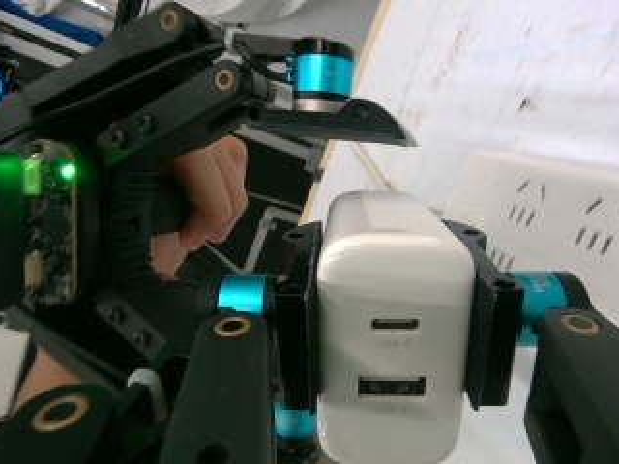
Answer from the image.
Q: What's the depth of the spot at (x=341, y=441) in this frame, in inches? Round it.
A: 3 inches
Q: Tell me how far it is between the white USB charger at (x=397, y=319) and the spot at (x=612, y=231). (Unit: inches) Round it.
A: 5 inches
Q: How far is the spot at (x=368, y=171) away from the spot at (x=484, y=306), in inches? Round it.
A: 15 inches
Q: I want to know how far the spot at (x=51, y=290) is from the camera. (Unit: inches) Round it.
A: 5 inches
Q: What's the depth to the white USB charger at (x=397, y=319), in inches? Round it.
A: 3 inches
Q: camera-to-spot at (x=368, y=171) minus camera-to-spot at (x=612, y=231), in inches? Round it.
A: 11 inches
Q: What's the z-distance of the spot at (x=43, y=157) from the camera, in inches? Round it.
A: 5 inches
